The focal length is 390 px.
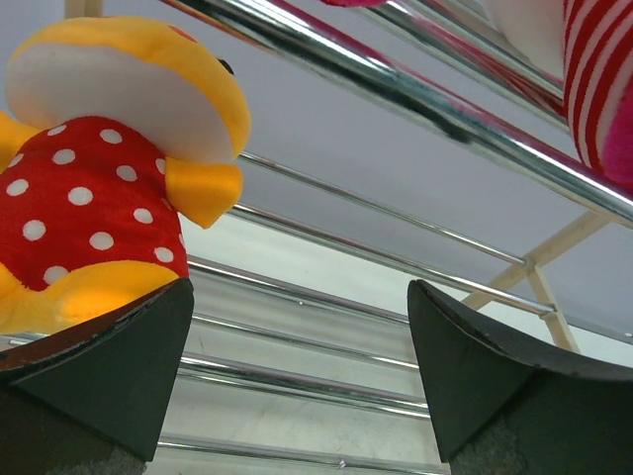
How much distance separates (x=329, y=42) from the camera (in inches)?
3.05

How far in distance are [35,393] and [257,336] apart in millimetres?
372

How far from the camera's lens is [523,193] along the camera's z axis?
53.8 cm

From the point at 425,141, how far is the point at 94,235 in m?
0.408

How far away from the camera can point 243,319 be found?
1.419ft

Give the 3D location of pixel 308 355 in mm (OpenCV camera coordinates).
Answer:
(-7, 130, 444)

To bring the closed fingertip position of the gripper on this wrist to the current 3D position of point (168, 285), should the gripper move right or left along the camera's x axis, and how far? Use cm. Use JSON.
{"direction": "left", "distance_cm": 4.5}

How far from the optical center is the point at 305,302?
47.6 centimetres

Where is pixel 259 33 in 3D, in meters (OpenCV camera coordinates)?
(-0.011, -0.040, 0.075)

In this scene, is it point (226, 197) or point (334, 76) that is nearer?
point (334, 76)

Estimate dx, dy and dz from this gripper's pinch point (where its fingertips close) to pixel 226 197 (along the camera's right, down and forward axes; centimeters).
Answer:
(-3.5, -3.7, 2.7)

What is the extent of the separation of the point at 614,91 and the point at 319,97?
1.153 ft

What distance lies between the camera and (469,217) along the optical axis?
57.3cm

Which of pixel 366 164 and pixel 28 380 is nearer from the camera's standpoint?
pixel 28 380

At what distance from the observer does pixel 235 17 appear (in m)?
0.073

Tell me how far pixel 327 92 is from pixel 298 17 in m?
0.360

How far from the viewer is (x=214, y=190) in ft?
0.576

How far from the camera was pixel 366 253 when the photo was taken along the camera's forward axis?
1.009ft

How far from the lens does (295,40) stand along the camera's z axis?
7.6cm

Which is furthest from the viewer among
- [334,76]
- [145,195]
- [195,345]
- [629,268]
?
[629,268]

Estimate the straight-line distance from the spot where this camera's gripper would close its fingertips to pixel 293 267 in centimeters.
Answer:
36.5

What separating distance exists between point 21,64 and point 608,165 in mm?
229

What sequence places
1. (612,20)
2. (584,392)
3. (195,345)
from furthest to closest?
(195,345), (612,20), (584,392)

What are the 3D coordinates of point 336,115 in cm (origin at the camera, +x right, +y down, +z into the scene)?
(2.5, -14.2, 43.7)

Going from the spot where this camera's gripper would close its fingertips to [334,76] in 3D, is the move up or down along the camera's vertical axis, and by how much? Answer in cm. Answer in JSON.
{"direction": "up", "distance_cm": 5.2}

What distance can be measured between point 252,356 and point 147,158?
289 millimetres

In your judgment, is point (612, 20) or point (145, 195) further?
point (145, 195)
